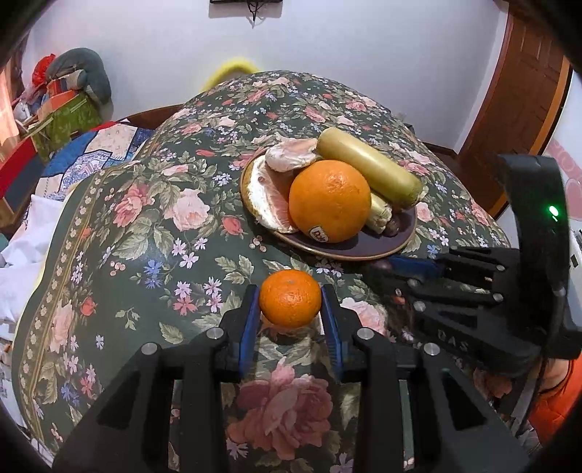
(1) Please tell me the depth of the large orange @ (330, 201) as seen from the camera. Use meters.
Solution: Its depth is about 0.154 m.
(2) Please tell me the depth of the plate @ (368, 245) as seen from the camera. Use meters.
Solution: Its depth is about 0.193 m.
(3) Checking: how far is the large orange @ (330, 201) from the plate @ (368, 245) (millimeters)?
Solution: It comes to 66 mm.
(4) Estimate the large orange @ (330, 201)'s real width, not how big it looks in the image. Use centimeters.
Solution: Roughly 6.3 cm.
